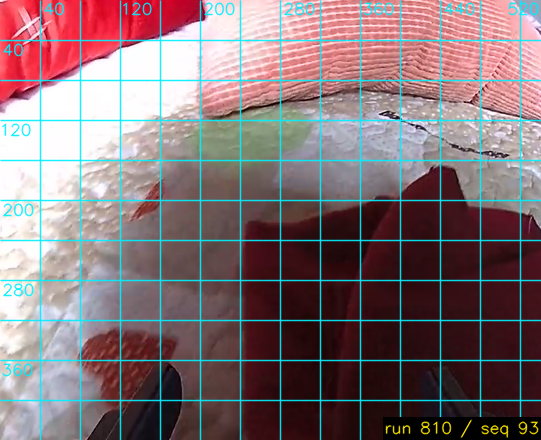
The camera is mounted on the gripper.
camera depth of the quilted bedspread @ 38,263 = 201mm
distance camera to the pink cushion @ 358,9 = 280mm
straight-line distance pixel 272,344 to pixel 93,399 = 82mm
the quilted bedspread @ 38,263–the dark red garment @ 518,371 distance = 246mm
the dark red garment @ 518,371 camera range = 144mm
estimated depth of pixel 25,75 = 313mm
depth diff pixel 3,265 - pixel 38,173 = -61mm
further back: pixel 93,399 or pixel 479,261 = pixel 479,261
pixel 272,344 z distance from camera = 156mm
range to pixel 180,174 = 263mm
